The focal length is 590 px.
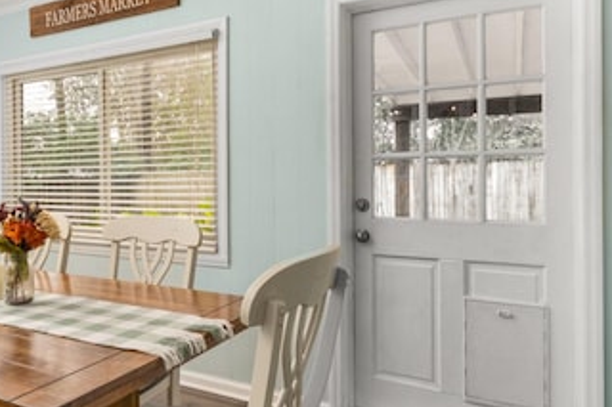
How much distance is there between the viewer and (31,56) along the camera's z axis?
3.66 metres

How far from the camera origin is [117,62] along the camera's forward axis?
136 inches

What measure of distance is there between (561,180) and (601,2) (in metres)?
0.64

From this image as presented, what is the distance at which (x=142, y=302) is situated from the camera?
6.06 feet

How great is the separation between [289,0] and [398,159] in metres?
0.92

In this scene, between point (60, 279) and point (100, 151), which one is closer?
point (60, 279)

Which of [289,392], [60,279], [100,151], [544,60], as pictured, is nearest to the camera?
[289,392]

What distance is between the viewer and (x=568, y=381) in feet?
8.30

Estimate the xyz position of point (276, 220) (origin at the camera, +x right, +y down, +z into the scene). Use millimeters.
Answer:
(-159, 90, 2960)

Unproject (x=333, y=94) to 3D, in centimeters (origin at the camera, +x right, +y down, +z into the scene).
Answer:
(10, -48, 282)

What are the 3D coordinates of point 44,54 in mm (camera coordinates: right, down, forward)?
(-1648, -946, 3606)

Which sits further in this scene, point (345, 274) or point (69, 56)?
point (69, 56)

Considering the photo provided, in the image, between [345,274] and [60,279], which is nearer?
[345,274]

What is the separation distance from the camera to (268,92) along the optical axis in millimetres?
2997

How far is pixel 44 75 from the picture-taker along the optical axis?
369cm

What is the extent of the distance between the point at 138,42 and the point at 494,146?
1.93m

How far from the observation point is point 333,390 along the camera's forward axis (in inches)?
110

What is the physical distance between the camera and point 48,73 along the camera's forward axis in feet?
12.0

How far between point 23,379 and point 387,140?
2.11m

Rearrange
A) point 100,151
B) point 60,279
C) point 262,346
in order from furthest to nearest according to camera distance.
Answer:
1. point 100,151
2. point 60,279
3. point 262,346

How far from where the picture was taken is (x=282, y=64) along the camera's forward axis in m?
2.97

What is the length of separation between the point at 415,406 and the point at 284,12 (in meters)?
1.94

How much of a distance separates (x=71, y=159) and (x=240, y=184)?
130 cm
